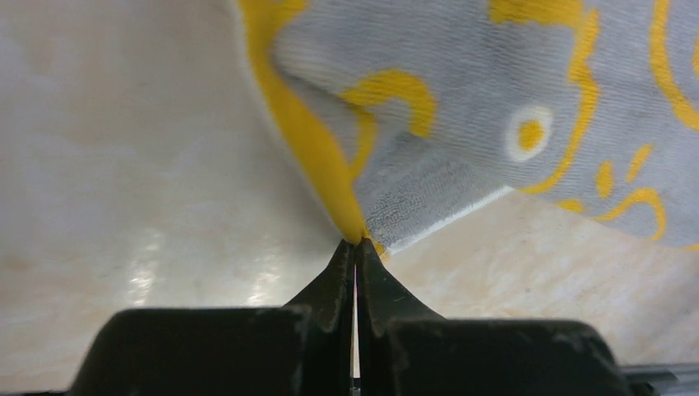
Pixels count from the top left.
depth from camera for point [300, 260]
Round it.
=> 6 inches
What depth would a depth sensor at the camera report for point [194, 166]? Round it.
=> 4 inches
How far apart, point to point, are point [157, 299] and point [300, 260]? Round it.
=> 2 inches
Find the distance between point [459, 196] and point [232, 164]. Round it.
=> 4 inches
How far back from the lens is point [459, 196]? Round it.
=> 6 inches
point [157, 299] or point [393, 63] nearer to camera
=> point [393, 63]
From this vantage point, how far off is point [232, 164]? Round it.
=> 5 inches
